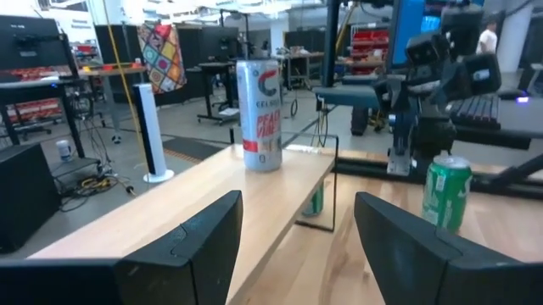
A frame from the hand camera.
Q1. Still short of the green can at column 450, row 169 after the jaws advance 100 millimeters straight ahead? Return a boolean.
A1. True

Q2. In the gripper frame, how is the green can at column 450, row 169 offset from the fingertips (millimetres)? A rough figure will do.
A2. 274 millimeters to the right, 118 millimeters down and 312 millimeters forward.

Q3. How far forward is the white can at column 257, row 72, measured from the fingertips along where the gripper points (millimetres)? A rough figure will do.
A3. Approximately 265 millimeters.

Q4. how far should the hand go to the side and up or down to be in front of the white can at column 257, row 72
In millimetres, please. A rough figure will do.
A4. 32 millimeters to the left and 35 millimeters up.

